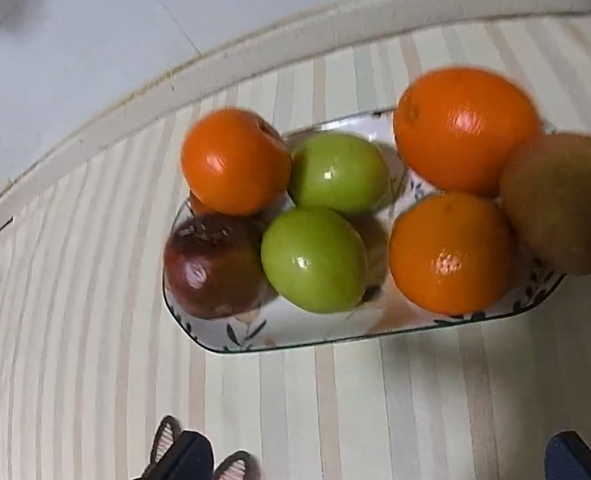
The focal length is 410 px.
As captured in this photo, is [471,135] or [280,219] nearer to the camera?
[471,135]

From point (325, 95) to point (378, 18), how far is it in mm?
98

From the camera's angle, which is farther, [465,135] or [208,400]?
[208,400]

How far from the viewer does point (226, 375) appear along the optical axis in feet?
0.83

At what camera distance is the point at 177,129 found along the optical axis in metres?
0.42

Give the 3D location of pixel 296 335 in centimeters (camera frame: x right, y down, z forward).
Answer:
(0.0, 5.3, 22.2)

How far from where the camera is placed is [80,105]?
0.43 metres

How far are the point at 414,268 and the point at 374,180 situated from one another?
67 mm

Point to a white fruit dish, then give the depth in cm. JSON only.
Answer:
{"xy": [307, 329], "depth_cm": 22.6}

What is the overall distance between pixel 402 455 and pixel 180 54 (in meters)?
0.41

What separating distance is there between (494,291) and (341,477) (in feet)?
0.42

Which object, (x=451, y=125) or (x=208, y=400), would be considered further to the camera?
(x=208, y=400)

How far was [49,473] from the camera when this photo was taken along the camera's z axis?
293 millimetres

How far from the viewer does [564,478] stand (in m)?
0.07

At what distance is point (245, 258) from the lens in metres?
0.22

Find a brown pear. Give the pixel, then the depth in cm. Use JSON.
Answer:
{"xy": [568, 200], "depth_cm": 13.1}

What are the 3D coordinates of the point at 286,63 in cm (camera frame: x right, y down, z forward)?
(-1.6, -18.3, 39.4)

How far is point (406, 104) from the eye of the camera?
0.683 ft

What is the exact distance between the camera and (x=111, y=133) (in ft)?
1.51
